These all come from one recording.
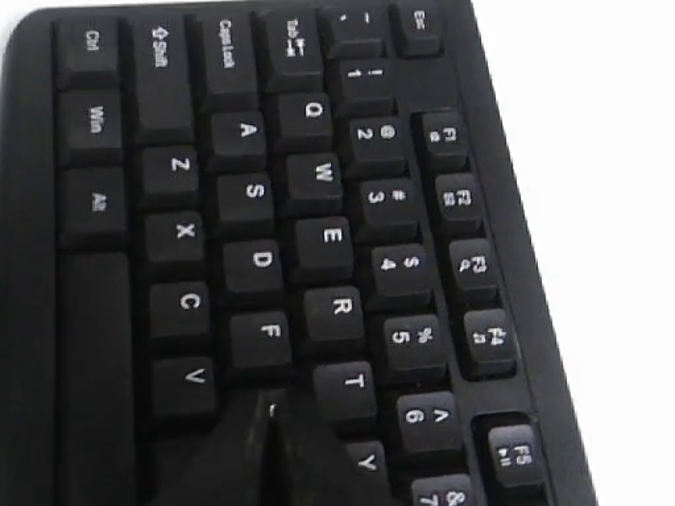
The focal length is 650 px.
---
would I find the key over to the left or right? Left.
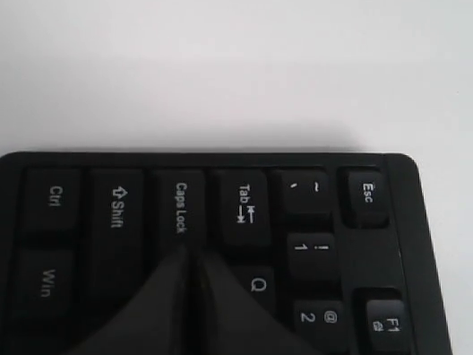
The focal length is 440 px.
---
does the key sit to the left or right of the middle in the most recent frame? Left.
